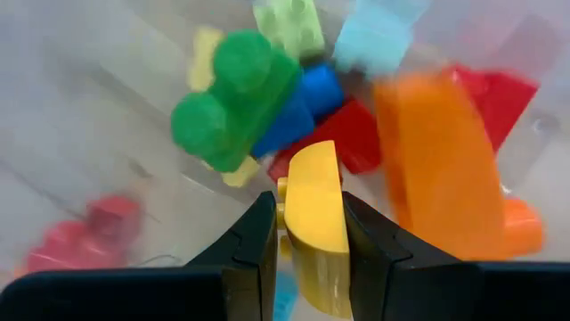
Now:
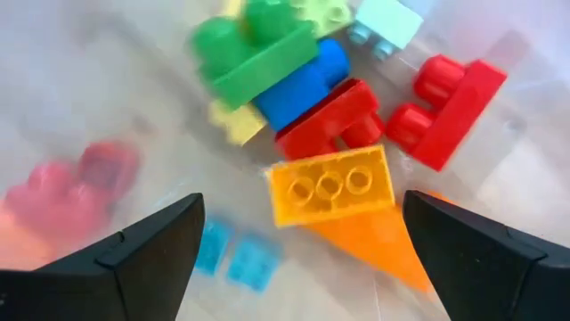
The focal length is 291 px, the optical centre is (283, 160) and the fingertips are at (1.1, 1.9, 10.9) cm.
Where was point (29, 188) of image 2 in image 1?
[48, 249]
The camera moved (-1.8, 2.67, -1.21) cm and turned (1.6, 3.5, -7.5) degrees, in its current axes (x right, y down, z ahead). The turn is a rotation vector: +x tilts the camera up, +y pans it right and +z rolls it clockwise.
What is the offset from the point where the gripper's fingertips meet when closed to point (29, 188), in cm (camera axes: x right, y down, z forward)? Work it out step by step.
Same point in image 1: (48, 249)
Lens distortion: small
Corrected for the turn = (48, 249) rotated by (-1.6, -3.5, 7.5) degrees = (4, 228)
Disparity in y = 228 - 188 = 40 px
Pixels from centre = 228 - 160 = 68 px
Depth = (focal length · move down - pixels from centre · move ahead) / disparity = (291 · 2.67 - 68 · (-1.21)) / 40 = (776.97 - (-82.28)) / 40 = 859.25 / 40 = 21.5 cm
Right of the camera ≈ -19.0 cm
Down from the camera ≈ 2.1 cm
From the fingertips = (right, down, depth) - fingertips = (-19.0, 2.1, 21.5) - (1.1, 1.9, 10.9) = (-20.1, 0.2, 10.6) cm
Is that point where the fingertips would close? no
